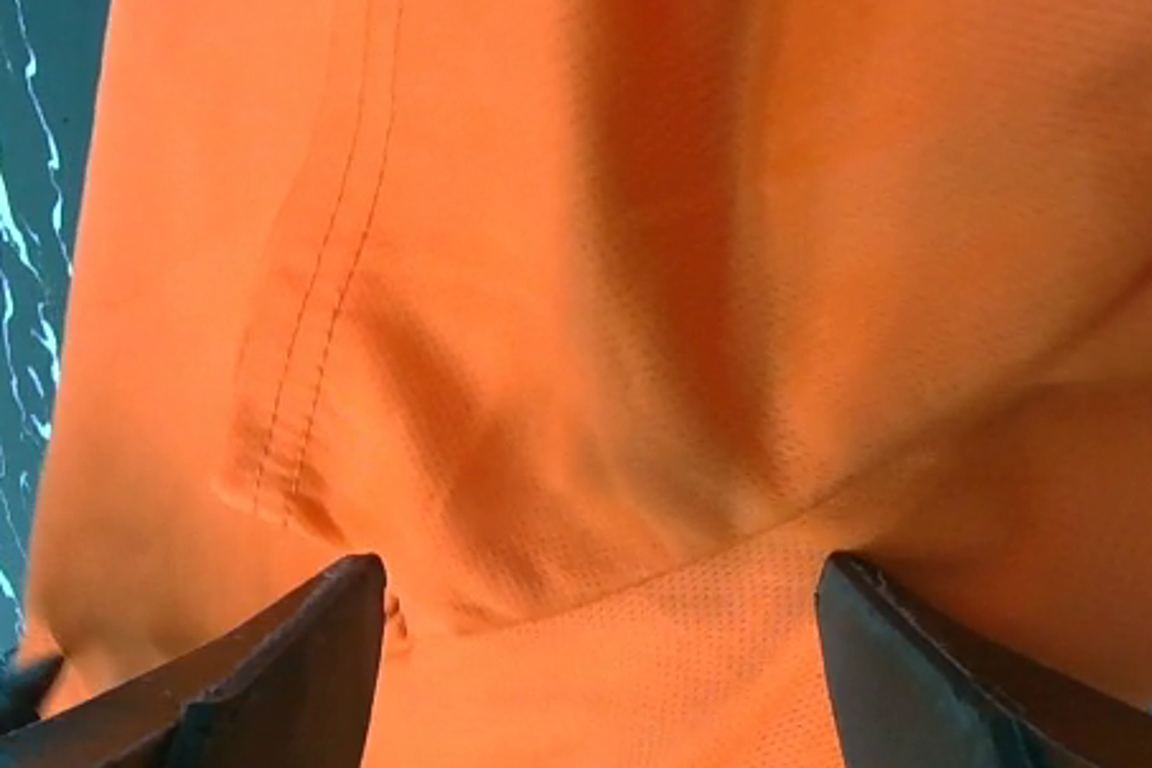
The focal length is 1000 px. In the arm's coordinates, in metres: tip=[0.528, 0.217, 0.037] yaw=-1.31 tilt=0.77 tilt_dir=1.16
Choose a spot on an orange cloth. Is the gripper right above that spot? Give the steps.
Orange cloth: at (609, 225)
Where the gripper would land: (630, 553)
Offset right in the picture ≈ -0.001 m
Offset up in the picture ≈ 0.051 m
Picture right, in the arm's axes = (cos(yaw), sin(yaw)) = (cos(-1.31), sin(-1.31)) = (0.258, -0.966)
Picture up, in the arm's axes = (-sin(yaw), cos(yaw)) = (0.966, 0.258)
Move = offset right × picture right + offset up × picture up = -0.001 × (0.258, -0.966) + 0.051 × (0.966, 0.258) = (0.049, 0.014) m
New position = tip + move = (0.528, 0.217) + (0.049, 0.014) = (0.577, 0.231) m
Length of the move = √(0.049² + 0.014²) = 0.051 m
Lined up (within 0.02 m)? 0.051 ≥ 0.02, so no
